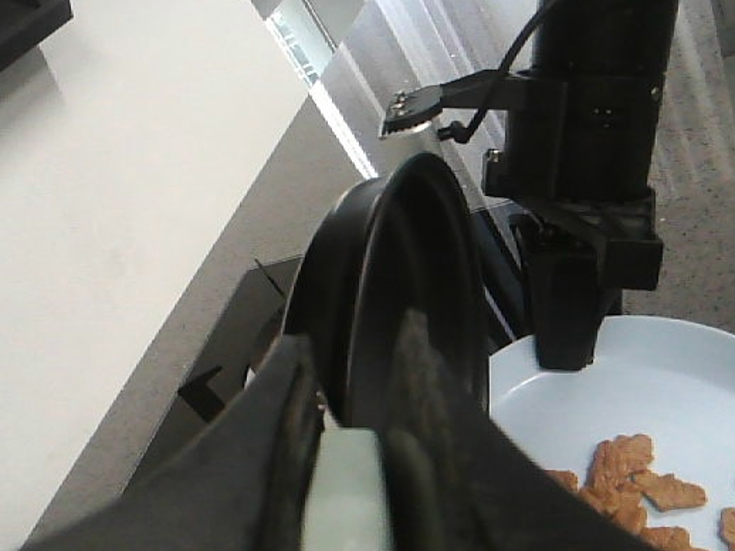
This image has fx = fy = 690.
camera depth of point (620,476) (inches) = 12.0
camera-to-point (351,546) distance (inches) = 3.5
point (302,452) depth from viewpoint (inches) = 3.8
point (78,267) depth estimate (inches) = 27.8
